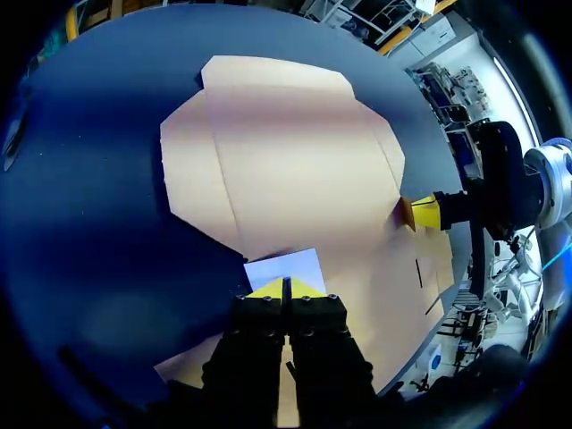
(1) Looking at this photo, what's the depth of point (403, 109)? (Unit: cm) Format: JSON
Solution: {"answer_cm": 28.2}
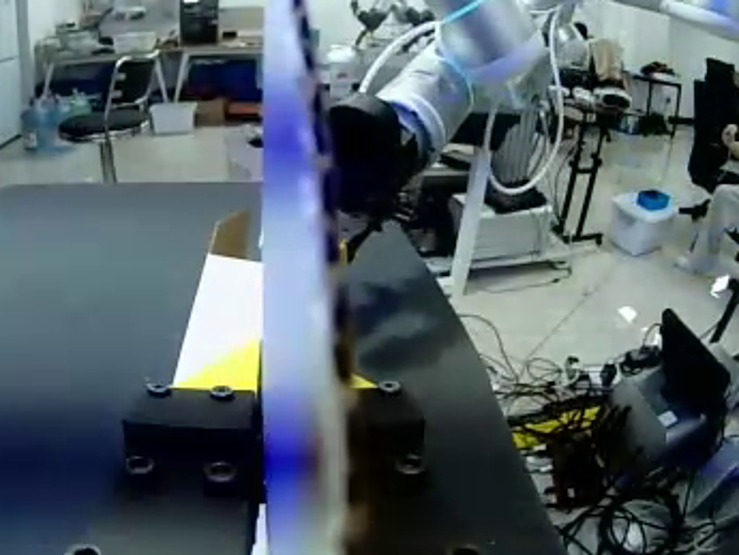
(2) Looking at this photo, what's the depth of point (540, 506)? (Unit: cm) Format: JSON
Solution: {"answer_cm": 26.4}
